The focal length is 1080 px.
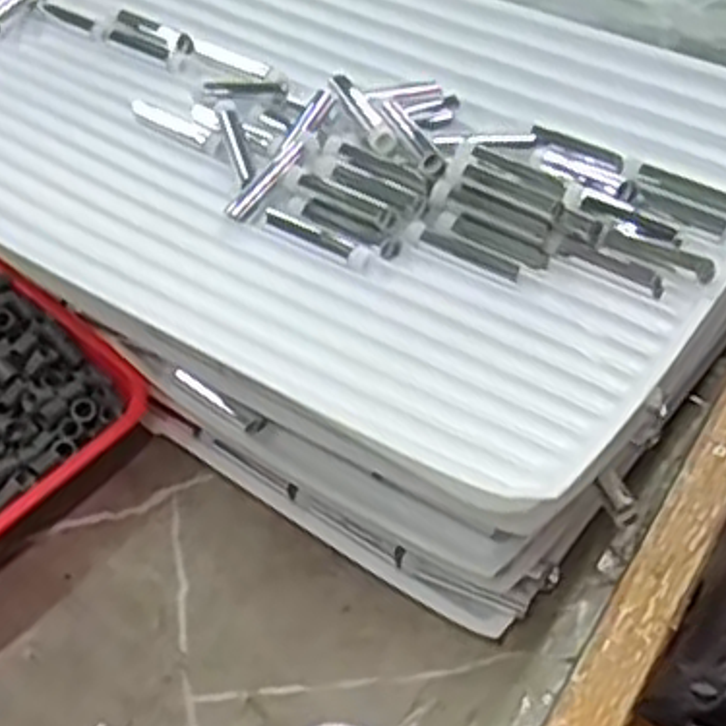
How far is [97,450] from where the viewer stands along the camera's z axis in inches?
21.63

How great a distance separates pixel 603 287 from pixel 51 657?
1.022 ft

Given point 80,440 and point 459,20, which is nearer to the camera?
point 80,440

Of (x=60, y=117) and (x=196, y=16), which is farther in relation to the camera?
(x=196, y=16)

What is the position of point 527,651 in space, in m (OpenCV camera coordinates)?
(0.075, 0.131, 0.489)

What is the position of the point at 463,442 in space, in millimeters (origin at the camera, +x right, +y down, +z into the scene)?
(41, 32, 436)

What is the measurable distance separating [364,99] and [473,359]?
0.18 m

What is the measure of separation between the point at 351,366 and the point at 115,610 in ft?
0.53

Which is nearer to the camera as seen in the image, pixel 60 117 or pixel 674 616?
pixel 674 616

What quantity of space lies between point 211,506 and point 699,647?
481 mm

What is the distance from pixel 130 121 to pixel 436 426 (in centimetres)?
29.5

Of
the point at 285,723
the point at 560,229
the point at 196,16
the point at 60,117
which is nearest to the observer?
the point at 285,723

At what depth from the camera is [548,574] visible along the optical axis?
1.638 ft

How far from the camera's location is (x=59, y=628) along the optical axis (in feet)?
1.66

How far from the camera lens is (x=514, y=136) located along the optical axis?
1.932 ft

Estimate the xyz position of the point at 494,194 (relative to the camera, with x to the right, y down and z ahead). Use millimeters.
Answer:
(67, -86, 546)

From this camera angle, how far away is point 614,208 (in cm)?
54.1

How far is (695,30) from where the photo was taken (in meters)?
0.69

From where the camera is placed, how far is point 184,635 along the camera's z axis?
497 millimetres

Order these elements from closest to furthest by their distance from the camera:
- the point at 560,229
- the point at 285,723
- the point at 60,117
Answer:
the point at 285,723 → the point at 560,229 → the point at 60,117

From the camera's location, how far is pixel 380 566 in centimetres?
51.5

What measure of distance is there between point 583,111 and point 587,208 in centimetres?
8.8

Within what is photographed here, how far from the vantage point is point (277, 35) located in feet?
2.23
